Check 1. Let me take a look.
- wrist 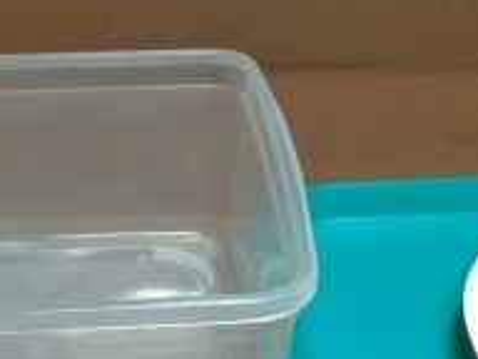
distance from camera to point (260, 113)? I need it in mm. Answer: 315 mm or so.
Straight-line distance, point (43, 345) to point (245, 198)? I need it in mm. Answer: Around 132 mm.
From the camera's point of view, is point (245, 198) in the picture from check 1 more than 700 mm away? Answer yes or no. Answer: no
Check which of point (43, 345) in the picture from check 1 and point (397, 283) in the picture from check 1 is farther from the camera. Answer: I'd go with point (397, 283) in the picture from check 1.
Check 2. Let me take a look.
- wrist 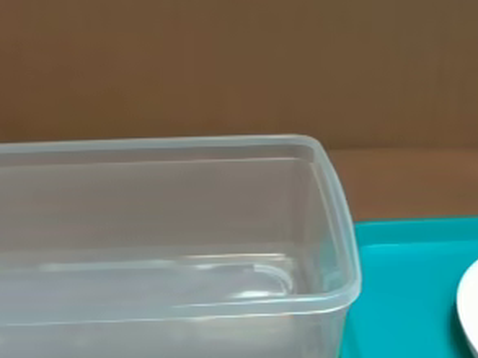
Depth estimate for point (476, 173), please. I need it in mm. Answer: About 537 mm from the camera.
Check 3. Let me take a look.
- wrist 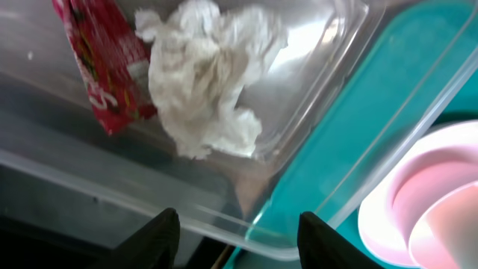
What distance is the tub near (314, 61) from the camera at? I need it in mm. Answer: Somewhere near 204 mm.
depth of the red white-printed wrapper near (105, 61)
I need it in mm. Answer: 166 mm or so.
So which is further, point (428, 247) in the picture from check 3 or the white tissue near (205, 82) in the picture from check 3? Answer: Point (428, 247) in the picture from check 3, I'd say.
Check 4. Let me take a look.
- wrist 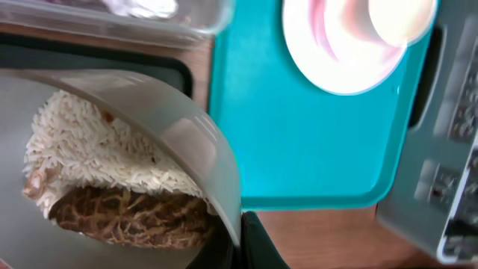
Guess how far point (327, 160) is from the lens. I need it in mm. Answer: It's roughly 366 mm from the lens.
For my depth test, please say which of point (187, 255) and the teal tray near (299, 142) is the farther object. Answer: The teal tray near (299, 142) is further away.
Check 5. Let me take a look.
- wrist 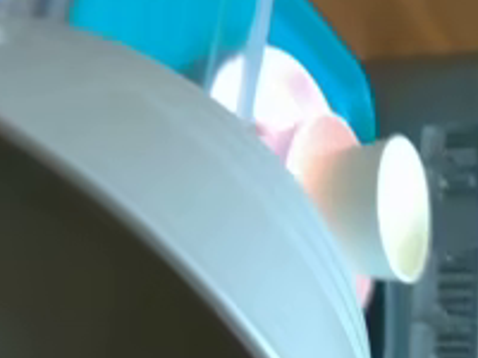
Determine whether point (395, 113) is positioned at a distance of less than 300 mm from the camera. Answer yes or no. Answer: no
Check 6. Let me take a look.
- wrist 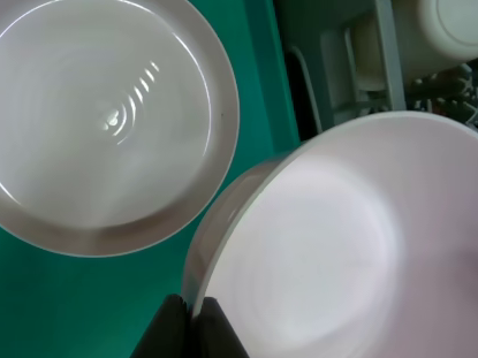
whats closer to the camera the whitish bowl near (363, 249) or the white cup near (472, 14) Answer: The whitish bowl sits closer.
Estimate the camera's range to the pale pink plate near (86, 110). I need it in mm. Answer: That's 241 mm.
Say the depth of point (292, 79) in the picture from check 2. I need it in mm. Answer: 588 mm from the camera.
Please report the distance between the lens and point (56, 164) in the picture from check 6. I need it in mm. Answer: It's roughly 237 mm from the lens.
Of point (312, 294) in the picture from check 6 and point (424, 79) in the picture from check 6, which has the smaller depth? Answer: The nearer one is point (312, 294) in the picture from check 6.
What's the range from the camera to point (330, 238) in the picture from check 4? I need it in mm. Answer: 407 mm from the camera.
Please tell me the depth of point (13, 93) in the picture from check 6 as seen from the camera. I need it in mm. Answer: Estimated at 222 mm.
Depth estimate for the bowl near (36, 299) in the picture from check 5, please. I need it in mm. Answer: Estimated at 143 mm.
